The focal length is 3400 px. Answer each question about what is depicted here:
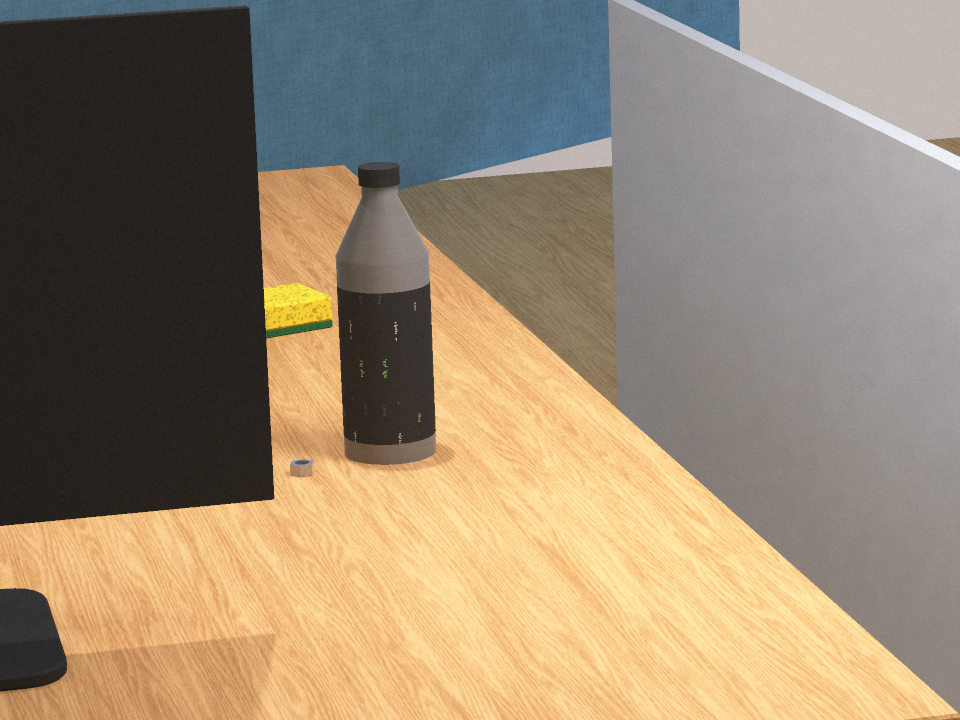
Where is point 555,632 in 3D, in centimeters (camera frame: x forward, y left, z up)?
(210.1, -4.7, -16.8)

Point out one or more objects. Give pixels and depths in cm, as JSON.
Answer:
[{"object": "nut", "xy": [302, 468], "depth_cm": 244.5}]

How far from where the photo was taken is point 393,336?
8.027 ft

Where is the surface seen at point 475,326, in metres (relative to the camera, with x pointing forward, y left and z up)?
(2.863, 0.004, 0.028)

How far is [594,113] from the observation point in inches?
302.36

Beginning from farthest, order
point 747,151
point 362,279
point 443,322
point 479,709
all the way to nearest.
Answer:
point 747,151
point 443,322
point 362,279
point 479,709

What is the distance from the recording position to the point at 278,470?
2466 mm

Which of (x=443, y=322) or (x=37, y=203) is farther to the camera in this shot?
(x=443, y=322)

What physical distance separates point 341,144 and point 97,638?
5.007 meters

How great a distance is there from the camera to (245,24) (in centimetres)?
204.8

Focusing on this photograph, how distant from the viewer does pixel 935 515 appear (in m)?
2.786

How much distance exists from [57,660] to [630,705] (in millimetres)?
352

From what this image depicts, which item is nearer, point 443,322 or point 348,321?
point 348,321

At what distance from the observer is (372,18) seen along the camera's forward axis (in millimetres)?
7101

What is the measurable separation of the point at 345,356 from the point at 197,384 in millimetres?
380

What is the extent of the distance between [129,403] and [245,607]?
16.7 cm

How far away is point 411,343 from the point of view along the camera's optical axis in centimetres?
245.4

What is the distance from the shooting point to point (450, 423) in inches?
101.27
